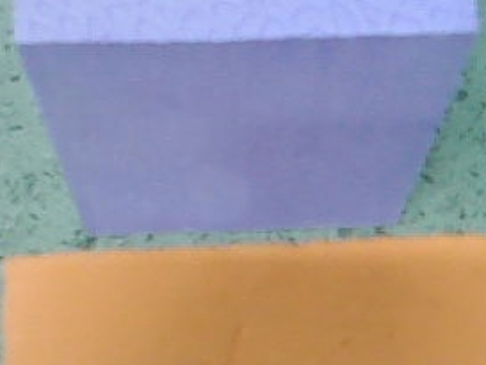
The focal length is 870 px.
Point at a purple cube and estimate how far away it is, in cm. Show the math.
Position in the image: (239, 70)
Endpoints: (29, 74), (460, 74)
Size in pixels = 460 - 29 = 431 px
Physical size: about 5.9 cm
Distance from the camera = focal length * physical size / size in pixels = 870 * 5.9 / 431 = 11.9 cm
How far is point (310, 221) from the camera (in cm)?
16.5
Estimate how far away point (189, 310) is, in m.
0.10
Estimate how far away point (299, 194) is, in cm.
15.3
